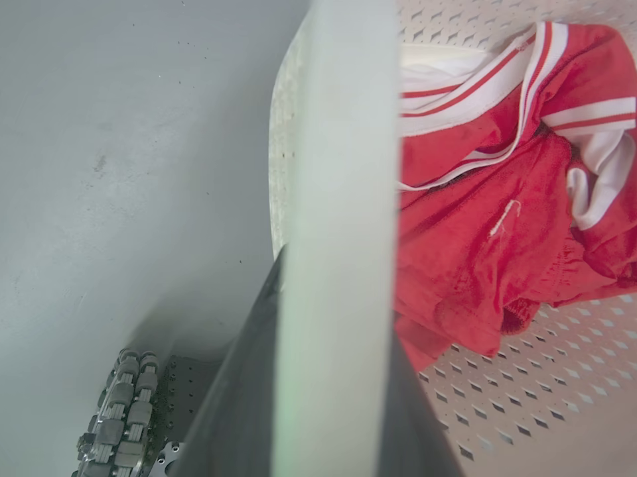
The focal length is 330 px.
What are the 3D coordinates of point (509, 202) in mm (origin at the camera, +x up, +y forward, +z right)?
(24, 209, 125)

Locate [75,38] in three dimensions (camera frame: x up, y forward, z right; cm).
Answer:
(15.0, 23.5, -18.1)

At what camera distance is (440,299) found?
22.0 cm

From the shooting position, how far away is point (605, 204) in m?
0.189

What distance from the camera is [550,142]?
0.664ft

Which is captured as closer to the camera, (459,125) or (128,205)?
(459,125)

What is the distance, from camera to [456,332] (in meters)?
0.214

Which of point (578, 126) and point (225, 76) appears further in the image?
point (225, 76)

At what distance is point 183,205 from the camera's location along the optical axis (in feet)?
0.972

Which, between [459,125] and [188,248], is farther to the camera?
[188,248]

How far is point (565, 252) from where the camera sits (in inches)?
8.28

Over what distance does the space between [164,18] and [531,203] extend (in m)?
0.300

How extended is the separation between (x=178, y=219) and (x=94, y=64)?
0.448ft

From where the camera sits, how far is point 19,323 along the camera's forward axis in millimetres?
290

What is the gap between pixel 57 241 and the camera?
0.919ft

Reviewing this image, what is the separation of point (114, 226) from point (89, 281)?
2.31 inches

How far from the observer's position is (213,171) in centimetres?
29.3

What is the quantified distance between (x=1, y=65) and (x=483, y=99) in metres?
0.342

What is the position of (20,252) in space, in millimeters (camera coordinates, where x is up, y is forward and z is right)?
(-12, 275, -254)

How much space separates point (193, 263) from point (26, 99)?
0.180 meters

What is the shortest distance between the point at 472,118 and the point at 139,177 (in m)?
0.266
